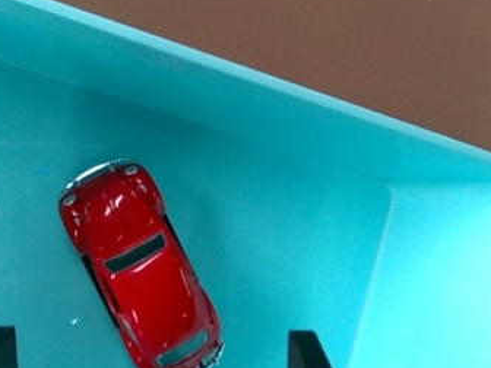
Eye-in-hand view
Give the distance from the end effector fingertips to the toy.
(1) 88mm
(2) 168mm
1
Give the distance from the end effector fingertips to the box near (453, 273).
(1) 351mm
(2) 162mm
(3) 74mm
2
